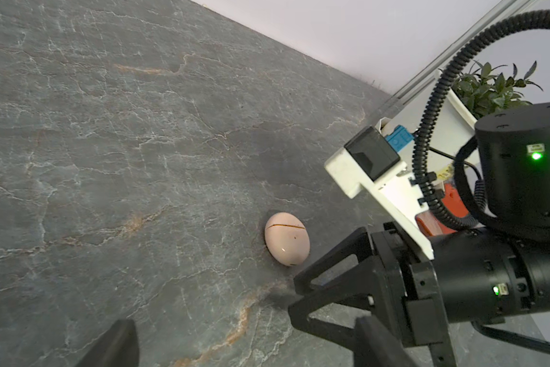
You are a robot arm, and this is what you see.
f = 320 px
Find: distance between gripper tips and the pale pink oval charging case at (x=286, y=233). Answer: 8.9 inches.
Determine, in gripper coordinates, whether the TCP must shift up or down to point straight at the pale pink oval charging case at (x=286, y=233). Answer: Down.
